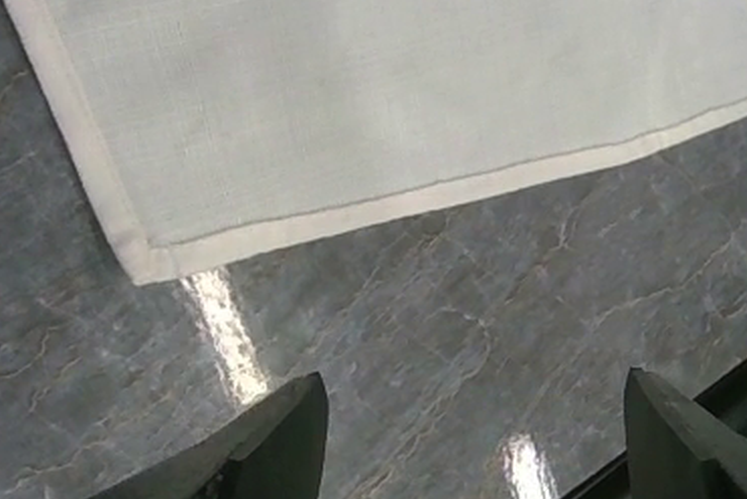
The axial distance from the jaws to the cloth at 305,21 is 15 cm.
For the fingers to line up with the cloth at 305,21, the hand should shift 5 cm left.
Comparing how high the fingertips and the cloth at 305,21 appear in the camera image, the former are lower.
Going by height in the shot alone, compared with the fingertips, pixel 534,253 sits higher.
